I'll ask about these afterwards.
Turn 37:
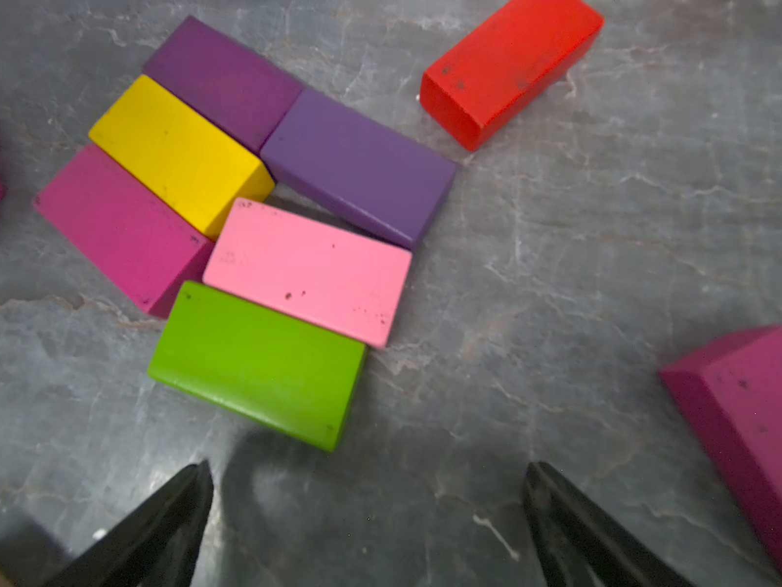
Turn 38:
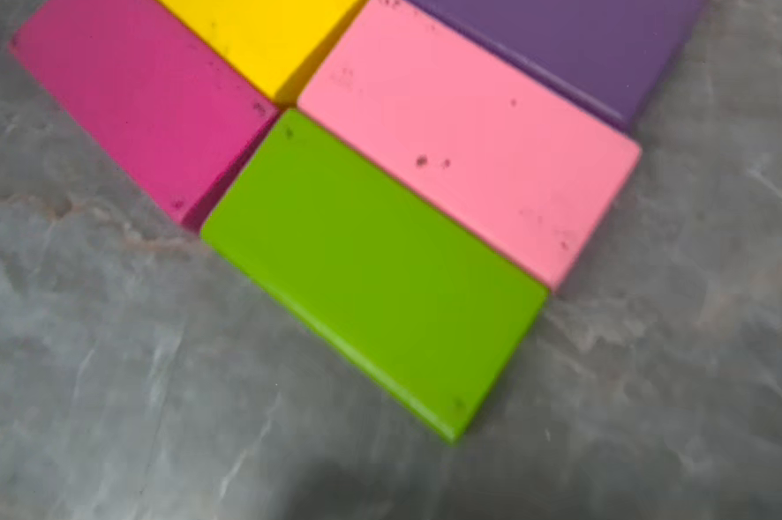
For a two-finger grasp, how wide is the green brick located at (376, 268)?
1.1 inches.
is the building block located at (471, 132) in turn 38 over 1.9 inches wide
No.
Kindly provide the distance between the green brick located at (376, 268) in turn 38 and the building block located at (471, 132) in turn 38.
1.1 inches.
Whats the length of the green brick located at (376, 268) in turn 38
2.3 inches.
